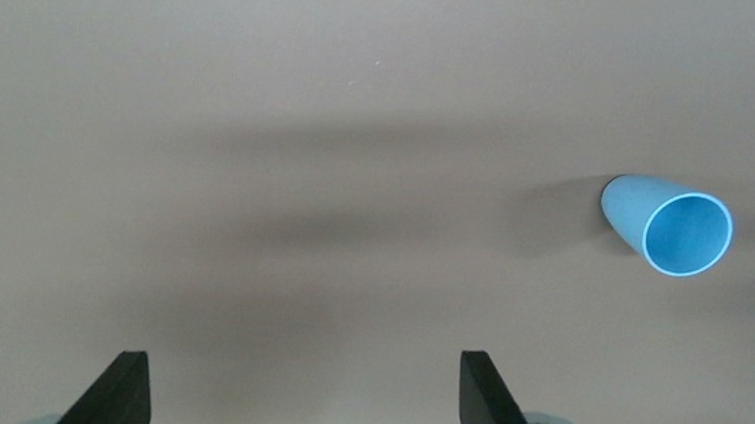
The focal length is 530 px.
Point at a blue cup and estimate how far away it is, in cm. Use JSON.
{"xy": [672, 224], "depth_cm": 52.2}
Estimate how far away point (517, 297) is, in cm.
59.2
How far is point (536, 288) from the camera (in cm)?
59.0
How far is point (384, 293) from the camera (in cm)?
58.8
